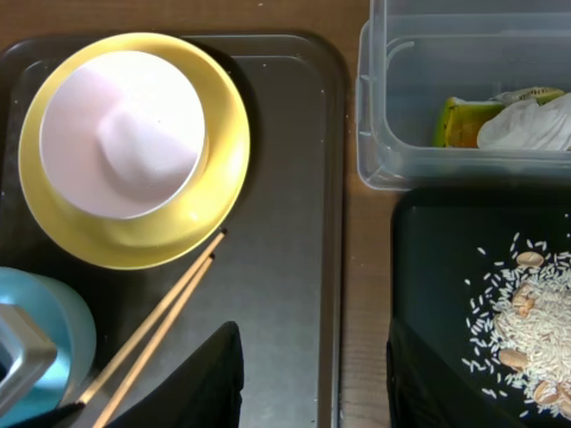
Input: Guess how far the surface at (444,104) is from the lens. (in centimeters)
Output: Roughly 29.5 centimeters from the viewpoint.
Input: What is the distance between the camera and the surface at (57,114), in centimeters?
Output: Somewhere near 29.0 centimeters.
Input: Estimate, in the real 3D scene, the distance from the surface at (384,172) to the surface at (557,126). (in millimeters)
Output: It comes to 117 millimeters.
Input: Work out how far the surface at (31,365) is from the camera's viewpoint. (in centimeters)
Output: That's 19.7 centimeters.
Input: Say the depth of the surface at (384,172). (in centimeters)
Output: Maybe 29.4 centimeters.
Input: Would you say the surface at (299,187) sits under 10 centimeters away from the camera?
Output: No
